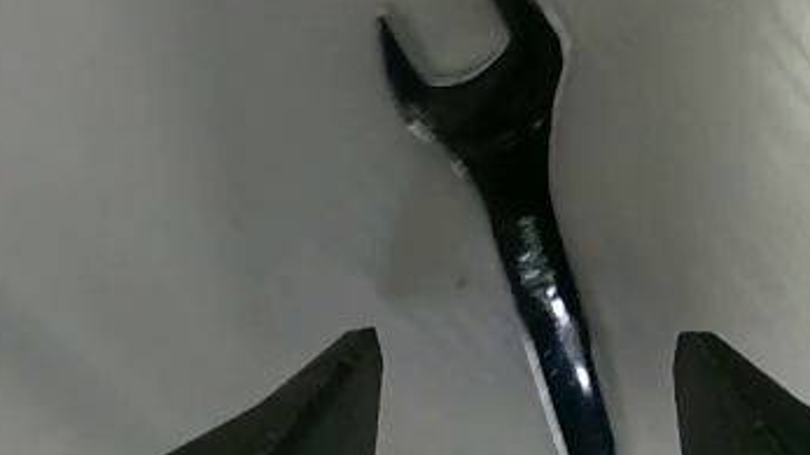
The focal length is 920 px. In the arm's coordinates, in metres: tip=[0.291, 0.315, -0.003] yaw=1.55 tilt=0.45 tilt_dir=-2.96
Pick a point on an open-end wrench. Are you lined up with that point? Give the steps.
Open-end wrench: at (533, 271)
Where the gripper would land: (530, 318)
Gap right in the picture ≈ 0.001 m
Gap up in the picture ≈ 0.009 m
Picture right, in the arm's axes = (cos(yaw), sin(yaw)) = (cos(1.55), sin(1.55)) = (0.021, 1.000)
Picture up, in the arm's axes = (-sin(yaw), cos(yaw)) = (-1.000, 0.021)
Move = gap right * picture right + gap up * picture up = 0.001 * (0.021, 1.000) + 0.009 * (-1.000, 0.021) = (-0.009, 0.001) m
Goal = tip + move = (0.291, 0.315) + (-0.009, 0.001) = (0.282, 0.316) m
Length of the move = sqrt((-0.009)^2 + 0.001^2) = 0.009 m
Lined up (within 0.02 m)? 0.009 < 0.02, so yes
